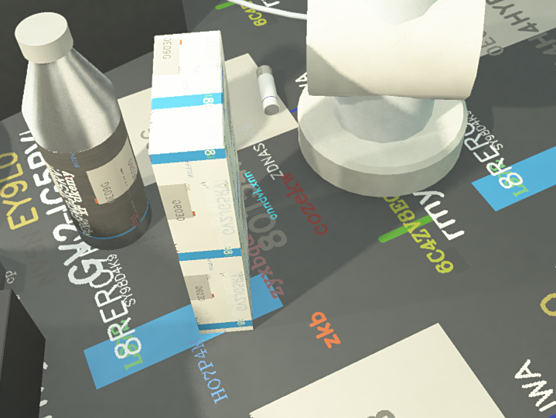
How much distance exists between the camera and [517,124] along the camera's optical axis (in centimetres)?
59.6

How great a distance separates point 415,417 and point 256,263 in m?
0.157

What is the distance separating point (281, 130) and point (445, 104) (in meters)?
0.137

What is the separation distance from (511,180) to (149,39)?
1.146 ft

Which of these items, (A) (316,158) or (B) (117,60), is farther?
(B) (117,60)

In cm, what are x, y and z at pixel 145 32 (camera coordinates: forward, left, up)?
(65.6, 12.3, 16.3)

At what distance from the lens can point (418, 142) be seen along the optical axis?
542 millimetres

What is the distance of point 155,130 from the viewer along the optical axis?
350 mm

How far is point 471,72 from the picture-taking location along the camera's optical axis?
46.5 cm

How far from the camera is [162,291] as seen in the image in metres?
0.513

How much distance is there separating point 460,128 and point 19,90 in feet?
1.232

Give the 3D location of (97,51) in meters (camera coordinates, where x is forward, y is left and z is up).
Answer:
(0.638, 0.163, 0.142)

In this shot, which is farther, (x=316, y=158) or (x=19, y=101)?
(x=19, y=101)

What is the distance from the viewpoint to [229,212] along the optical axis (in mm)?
383

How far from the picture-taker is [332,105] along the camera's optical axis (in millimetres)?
570

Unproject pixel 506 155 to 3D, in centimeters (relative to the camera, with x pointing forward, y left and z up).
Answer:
(57.6, -18.5, 4.3)

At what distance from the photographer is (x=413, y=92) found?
489 mm

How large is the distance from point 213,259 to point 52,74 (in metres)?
0.145

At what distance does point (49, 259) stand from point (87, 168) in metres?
0.108

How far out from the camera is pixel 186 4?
0.716 metres
